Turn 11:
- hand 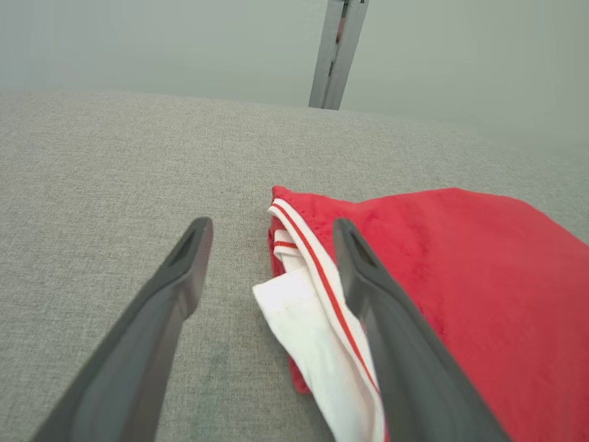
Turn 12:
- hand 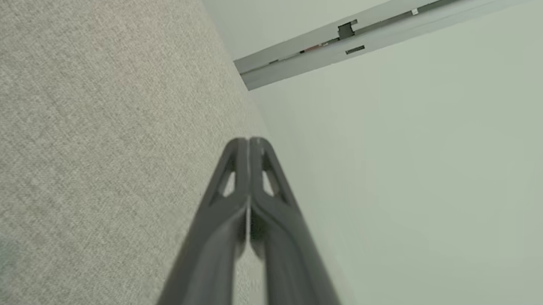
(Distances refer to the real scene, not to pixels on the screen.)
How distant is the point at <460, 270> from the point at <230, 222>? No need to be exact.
1.05 m
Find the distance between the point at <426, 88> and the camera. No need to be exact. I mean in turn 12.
0.71 m
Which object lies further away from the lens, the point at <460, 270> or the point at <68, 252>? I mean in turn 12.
the point at <460, 270>
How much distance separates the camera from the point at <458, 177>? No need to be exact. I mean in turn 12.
0.81 m
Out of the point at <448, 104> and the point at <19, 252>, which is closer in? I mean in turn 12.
the point at <19, 252>
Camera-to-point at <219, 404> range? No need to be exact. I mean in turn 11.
0.13 m
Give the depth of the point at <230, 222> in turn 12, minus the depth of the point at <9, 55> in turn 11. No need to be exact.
-0.44 m
